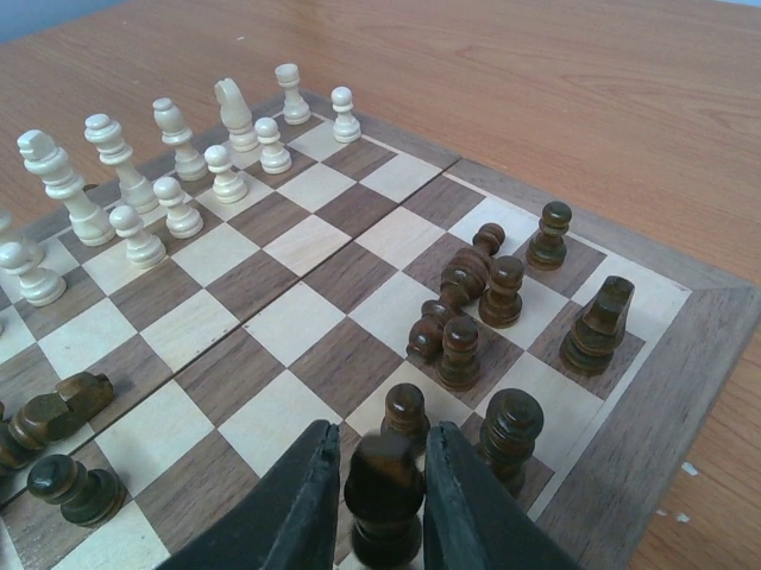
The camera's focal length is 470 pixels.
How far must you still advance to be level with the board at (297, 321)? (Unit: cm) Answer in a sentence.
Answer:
Only counting the approach direction, the board at (297, 321) is forward of the fingertip plane by 8.3 centimeters.
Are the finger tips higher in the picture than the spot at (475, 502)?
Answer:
Yes.
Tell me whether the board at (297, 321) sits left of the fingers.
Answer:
Yes.
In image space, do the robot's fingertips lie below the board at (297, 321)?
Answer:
Yes.
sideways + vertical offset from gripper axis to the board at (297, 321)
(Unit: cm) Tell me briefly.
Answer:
It's 3.5 centimeters to the left and 2.4 centimeters down.
